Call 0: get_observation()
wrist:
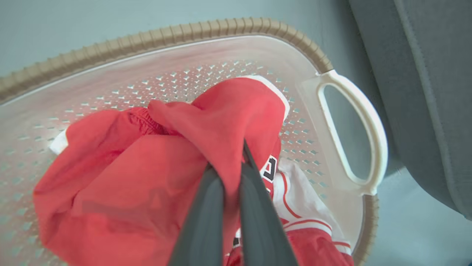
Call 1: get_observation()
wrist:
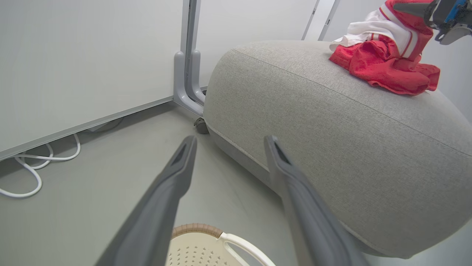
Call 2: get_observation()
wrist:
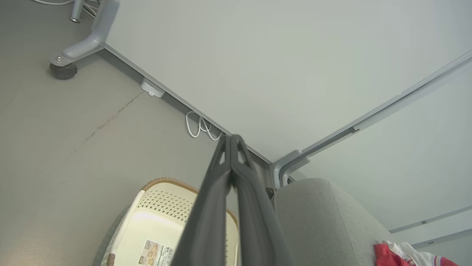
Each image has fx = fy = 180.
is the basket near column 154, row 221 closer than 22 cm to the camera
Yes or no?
no
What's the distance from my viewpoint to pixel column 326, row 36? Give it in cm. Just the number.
58.0
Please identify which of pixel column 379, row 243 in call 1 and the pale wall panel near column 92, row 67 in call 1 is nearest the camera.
pixel column 379, row 243 in call 1
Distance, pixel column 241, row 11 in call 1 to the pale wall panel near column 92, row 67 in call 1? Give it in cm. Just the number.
59.1
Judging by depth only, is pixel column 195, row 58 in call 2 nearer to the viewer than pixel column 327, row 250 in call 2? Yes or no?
no
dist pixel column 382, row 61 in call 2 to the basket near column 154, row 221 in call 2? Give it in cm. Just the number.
89.1
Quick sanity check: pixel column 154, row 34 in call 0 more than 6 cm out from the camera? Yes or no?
yes
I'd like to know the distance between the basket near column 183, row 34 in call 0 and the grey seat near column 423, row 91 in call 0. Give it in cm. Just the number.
31.9
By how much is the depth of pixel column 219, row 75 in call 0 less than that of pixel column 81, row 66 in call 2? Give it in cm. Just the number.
41.0
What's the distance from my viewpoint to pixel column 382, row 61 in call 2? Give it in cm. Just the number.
61.5
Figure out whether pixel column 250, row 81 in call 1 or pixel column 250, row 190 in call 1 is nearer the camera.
pixel column 250, row 81 in call 1
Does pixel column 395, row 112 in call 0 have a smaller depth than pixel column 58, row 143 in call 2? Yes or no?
yes
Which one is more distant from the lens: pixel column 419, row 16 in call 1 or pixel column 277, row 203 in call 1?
pixel column 277, row 203 in call 1
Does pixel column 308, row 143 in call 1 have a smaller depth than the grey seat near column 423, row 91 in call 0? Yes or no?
no
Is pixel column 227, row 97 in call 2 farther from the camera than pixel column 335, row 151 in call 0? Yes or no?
yes
